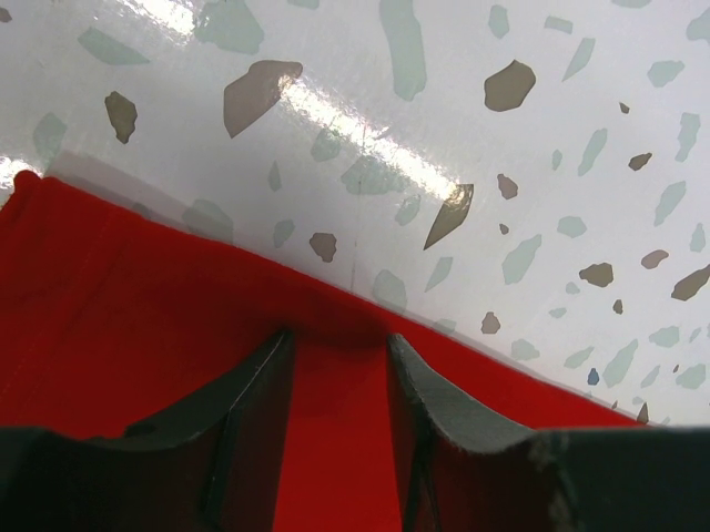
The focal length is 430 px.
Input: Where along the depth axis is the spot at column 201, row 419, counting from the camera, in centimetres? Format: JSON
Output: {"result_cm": 7.7}
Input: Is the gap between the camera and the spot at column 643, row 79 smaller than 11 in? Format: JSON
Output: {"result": true}
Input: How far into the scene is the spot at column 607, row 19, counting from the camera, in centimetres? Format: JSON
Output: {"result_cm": 14.0}
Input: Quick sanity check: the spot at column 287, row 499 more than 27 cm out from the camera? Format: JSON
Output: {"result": false}
